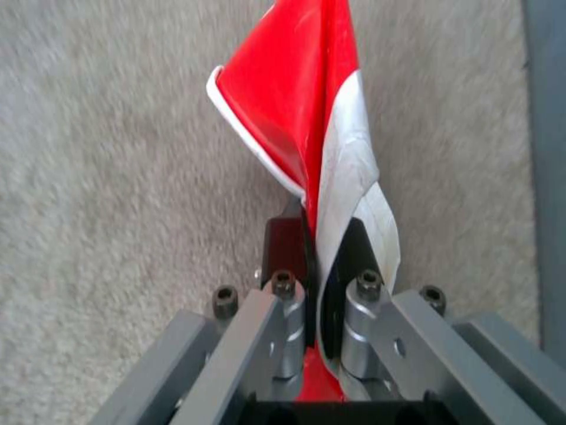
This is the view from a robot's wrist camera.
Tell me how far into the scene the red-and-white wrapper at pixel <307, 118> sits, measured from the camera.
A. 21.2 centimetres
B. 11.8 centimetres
B. 11.8 centimetres
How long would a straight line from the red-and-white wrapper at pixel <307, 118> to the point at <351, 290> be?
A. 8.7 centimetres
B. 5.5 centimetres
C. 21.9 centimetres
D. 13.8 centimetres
B. 5.5 centimetres
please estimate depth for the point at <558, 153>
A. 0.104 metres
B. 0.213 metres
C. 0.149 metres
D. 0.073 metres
C. 0.149 metres
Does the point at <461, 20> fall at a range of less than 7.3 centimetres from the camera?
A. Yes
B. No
B. No
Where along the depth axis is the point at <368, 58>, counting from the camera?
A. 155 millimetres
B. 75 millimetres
A. 155 millimetres
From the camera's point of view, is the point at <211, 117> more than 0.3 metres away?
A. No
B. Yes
A. No
